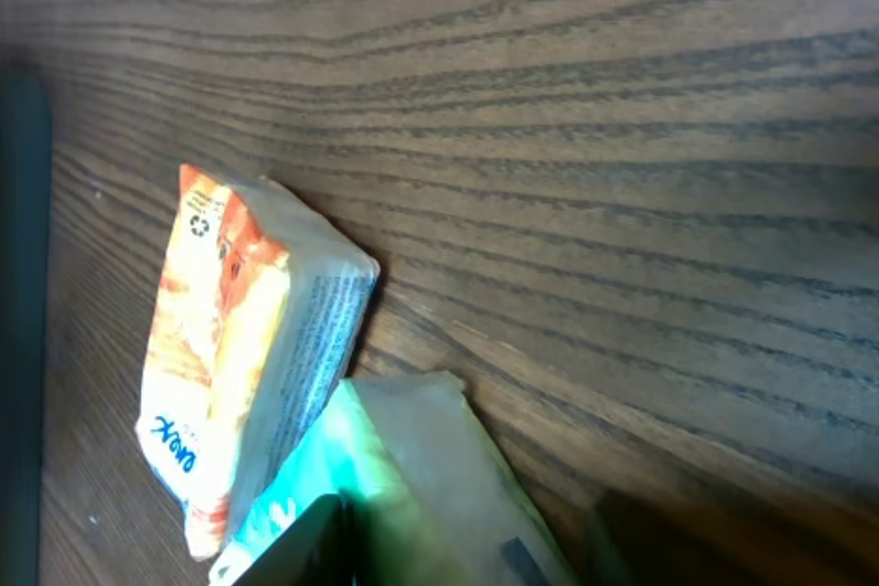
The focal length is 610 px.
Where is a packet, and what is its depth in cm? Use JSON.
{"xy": [268, 279], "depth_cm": 11.4}
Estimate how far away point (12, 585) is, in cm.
31.7
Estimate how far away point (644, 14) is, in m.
0.092
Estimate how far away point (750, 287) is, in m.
0.083
